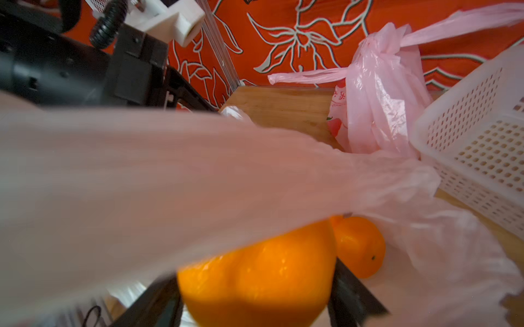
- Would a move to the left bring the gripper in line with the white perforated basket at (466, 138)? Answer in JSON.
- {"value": false}
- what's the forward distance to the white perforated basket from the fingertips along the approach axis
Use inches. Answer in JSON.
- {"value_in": 9.7}
